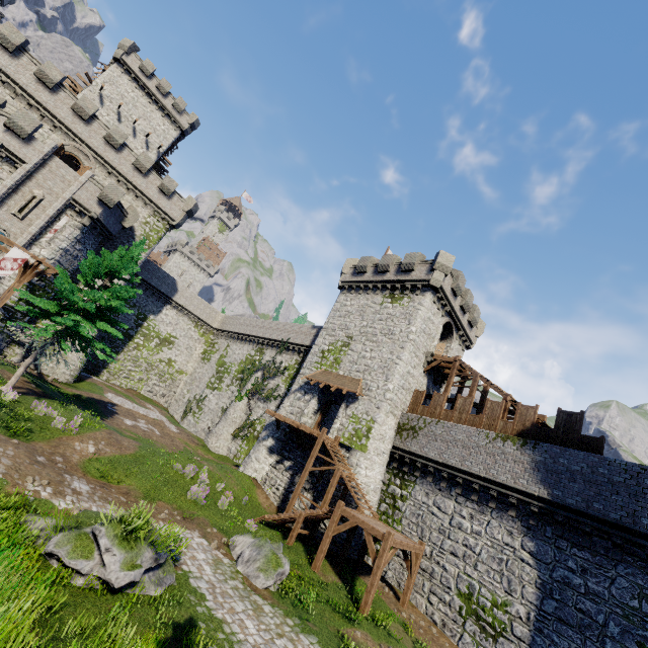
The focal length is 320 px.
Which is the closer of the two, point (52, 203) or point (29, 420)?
point (29, 420)

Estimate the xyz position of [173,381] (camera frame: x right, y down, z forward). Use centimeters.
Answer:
(-2149, 818, 4631)

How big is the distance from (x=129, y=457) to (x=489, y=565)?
62.0 ft

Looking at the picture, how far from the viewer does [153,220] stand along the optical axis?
35.7m

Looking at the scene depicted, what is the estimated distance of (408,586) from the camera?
16328mm

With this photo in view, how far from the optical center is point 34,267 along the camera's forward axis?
19.1 m

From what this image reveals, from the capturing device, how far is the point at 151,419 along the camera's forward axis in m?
32.9

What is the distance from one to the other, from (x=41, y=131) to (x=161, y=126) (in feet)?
65.0

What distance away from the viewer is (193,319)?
158ft

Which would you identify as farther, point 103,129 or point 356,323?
point 103,129

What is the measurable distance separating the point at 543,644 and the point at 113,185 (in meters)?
40.7

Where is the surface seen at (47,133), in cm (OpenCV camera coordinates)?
(-2476, -1706, 2897)

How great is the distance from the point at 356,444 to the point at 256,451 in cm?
915

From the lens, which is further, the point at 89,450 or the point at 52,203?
the point at 52,203

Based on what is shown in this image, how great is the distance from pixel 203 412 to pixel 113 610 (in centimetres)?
3499

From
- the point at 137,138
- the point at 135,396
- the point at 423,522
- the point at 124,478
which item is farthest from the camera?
the point at 137,138

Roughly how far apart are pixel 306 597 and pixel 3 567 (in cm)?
1061

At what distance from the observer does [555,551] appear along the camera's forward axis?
14.2 meters

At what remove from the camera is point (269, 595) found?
11.9m

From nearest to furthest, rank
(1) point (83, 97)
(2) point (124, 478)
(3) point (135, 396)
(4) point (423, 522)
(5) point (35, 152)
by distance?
(2) point (124, 478), (4) point (423, 522), (5) point (35, 152), (1) point (83, 97), (3) point (135, 396)

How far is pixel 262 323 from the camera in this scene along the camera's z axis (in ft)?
141

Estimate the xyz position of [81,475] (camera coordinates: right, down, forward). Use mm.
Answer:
(-10279, 6417, 13734)

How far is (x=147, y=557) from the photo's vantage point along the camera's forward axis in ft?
29.1
